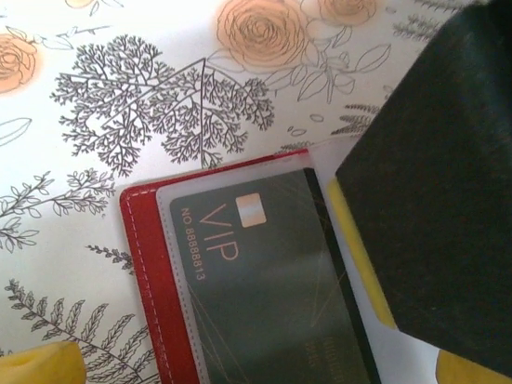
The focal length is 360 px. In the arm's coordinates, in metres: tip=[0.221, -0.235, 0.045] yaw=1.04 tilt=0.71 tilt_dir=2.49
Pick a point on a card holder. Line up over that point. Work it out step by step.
Card holder: at (145, 280)
Going straight down, the gripper lands at: (255, 349)
Gap right in the image: about -0.036 m
Gap up in the image: about 0.023 m
Image right, in the arm's axes = (cos(yaw), sin(yaw)) = (cos(1.04), sin(1.04)) = (0.506, 0.862)
Image up, in the arm's axes = (-sin(yaw), cos(yaw)) = (-0.862, 0.506)
Move = gap right * image right + gap up * image up = -0.036 * (0.506, 0.862) + 0.023 * (-0.862, 0.506) = (-0.038, -0.019) m
Goal = tip + move = (0.221, -0.235) + (-0.038, -0.019) = (0.183, -0.254) m
Length of the move = sqrt((-0.038)^2 + (-0.019)^2) = 0.042 m
Lined up already (within 0.02 m)? 0.042 >= 0.02, so no
